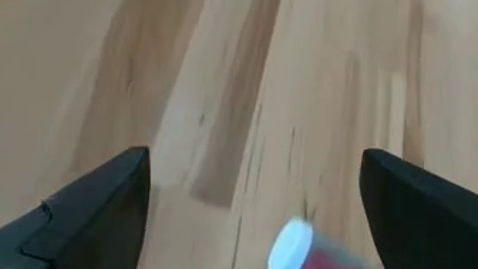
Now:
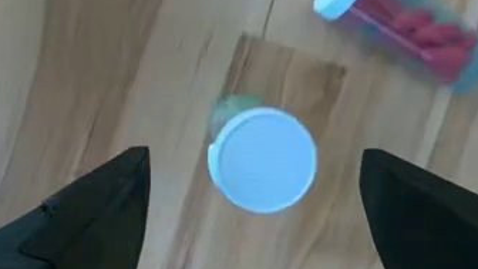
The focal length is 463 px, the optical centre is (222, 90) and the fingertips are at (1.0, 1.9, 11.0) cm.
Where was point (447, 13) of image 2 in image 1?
out of view
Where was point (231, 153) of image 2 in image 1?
out of view
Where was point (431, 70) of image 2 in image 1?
out of view
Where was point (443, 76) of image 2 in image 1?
out of view
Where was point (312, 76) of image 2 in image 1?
out of view
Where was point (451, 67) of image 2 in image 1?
out of view
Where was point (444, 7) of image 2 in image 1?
[367, 265]
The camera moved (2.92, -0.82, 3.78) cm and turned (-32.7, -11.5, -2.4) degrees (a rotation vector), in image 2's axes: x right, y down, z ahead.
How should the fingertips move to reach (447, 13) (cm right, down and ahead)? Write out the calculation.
Same point in image 1: out of view, so can't triangulate
Depth ≈ 17.6 cm
Right of the camera = (x − centre x) × depth / focal length = (447 − 222) × 17.6 / 463 = 8.6 cm
Down from the camera = (y − centre y) × depth / focal length = (13 − 90) × 17.6 / 463 = -2.9 cm
Offset = (right, down, depth) − fingertips = (8.6, -2.9, 17.6) − (1.0, 1.9, 11.0) = (7.6, -4.8, 6.6) cm
Between the fingers? no
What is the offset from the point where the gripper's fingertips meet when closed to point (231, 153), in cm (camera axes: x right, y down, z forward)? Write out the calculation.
Same point in image 1: out of view, so can't triangulate
Depth ≈ 13.8 cm
Right of the camera = (x − centre x) × depth / focal length = (231 − 222) × 13.8 / 463 = 0.3 cm
Down from the camera = (y − centre y) × depth / focal length = (153 − 90) × 13.8 / 463 = 1.9 cm
Offset = (right, down, depth) − fingertips = (0.3, 1.9, 13.8) − (1.0, 1.9, 11.0) = (-0.7, 0.0, 2.8) cm
Between the fingers? no
